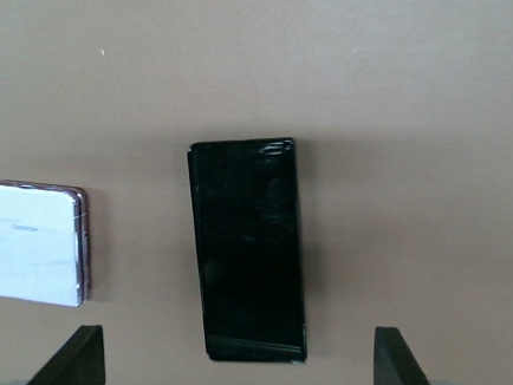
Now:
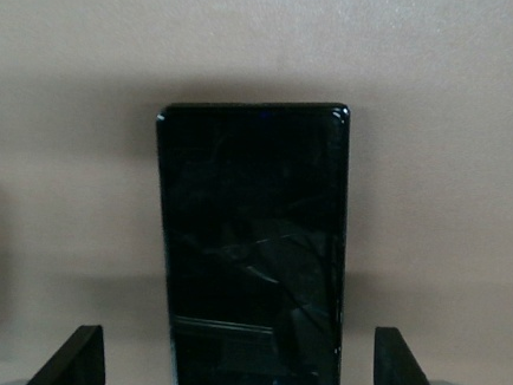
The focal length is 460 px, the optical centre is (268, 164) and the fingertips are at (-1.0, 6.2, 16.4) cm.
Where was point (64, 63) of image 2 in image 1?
[138, 123]
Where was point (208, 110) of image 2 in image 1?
[214, 145]
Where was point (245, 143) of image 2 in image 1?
[235, 162]
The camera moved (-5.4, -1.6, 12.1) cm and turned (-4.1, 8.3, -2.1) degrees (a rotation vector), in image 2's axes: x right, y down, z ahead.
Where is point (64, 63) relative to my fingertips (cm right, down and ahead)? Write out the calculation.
In image 1: (138, 123)
Lens distortion: small
Without the rotation = (138, 123) rotated by (4.1, -8.3, 2.1) degrees = (63, 80)
Parallax in y = 80 - 63 = 17 px
Pixels from centre = 80 - 164 = -84 px
Depth = (focal length × move down - pixels from centre × move ahead) / parallax = (460 × (-1.6) - (-84) × 12.1) / 17 = (-736 - (-1016.4)) / 17 = 280.4 / 17 = 16.5 cm
Right of the camera = (x - centre x) × depth / focal length = (64 - 268) × 16.5 / 460 = -7.3 cm
Down from the camera = (y - centre y) × depth / focal length = (63 - 164) × 16.5 / 460 = -3.6 cm
From the fingertips = (right, down, depth) - fingertips = (-7.3, -3.6, 16.5) - (-1.0, 6.2, 16.4) = (-6.3, -9.8, 0.1) cm
Between the fingers? no
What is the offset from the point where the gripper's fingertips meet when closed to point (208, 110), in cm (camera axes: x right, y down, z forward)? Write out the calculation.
In image 1: (214, 145)
Lens distortion: small
Without the rotation = (214, 145) rotated by (4.1, -8.3, 2.1) degrees = (146, 108)
Parallax in x = 146 - 208 = -62 px
Pixels from centre = 146 - 268 = -122 px
Depth = (focal length × move right - pixels from centre × move ahead) / parallax = (460 × (-5.4) - (-122) × 12.1) / (-62) = (-2484 - (-1476.2)) / (-62) = -1007.8 / (-62) = 16.3 cm
Right of the camera = (x - centre x) × depth / focal length = (208 - 268) × 16.3 / 460 = -2.1 cm
Down from the camera = (y - centre y) × depth / focal length = (110 - 164) × 16.3 / 460 = -1.9 cm
From the fingertips = (right, down, depth) - fingertips = (-2.1, -1.9, 16.3) - (-1.0, 6.2, 16.4) = (-1.1, -8.1, -0.1) cm
Between the fingers? no
